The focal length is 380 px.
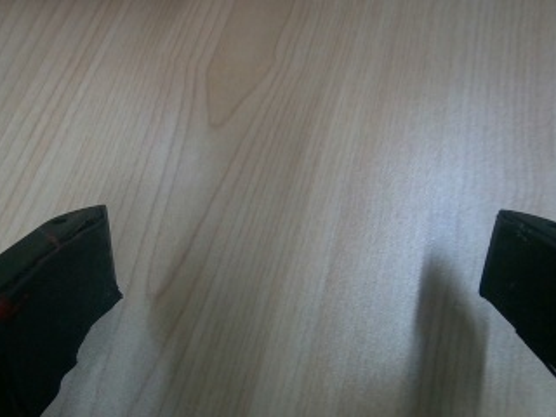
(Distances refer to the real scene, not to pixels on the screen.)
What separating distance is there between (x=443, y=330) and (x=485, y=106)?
0.245ft

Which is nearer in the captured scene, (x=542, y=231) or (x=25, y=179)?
(x=542, y=231)

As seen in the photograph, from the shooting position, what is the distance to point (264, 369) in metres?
0.101

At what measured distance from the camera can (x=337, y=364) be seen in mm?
101

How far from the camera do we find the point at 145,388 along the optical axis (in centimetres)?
10.0

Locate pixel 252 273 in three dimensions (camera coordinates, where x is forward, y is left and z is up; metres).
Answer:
(0.110, 0.007, -0.019)

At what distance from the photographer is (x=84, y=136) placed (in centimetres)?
12.8

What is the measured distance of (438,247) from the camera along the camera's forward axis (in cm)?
11.1

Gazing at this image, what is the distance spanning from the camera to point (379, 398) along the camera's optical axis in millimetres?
98

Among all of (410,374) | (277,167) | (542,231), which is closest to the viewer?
(542,231)

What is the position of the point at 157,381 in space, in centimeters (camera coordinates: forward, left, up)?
(10.0, 3.3, -4.7)

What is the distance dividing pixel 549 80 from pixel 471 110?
2.9 centimetres

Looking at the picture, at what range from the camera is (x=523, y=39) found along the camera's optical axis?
136 mm

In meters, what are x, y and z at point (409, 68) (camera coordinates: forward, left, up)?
(0.133, -0.046, 0.049)

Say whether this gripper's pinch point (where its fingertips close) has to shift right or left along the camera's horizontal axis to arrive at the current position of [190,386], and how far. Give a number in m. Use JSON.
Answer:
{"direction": "left", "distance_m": 0.028}

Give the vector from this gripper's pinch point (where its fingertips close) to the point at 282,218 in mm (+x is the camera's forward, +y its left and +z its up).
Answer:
(2, 4, 5)

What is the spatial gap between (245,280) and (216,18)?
10.1 centimetres

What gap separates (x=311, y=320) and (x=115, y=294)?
55mm

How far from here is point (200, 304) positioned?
0.351 feet

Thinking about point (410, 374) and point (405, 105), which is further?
point (405, 105)

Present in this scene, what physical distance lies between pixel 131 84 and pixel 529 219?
12.8cm

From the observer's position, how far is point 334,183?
0.119 m

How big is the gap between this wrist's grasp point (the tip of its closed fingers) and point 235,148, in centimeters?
3.5

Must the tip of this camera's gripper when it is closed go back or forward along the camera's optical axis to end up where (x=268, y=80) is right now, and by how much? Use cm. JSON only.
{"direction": "forward", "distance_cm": 1.9}

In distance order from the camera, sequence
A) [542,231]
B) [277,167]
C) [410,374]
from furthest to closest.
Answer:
[277,167] > [410,374] > [542,231]

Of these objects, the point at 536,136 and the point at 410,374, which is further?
the point at 536,136

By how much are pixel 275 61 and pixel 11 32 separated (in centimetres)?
10.8
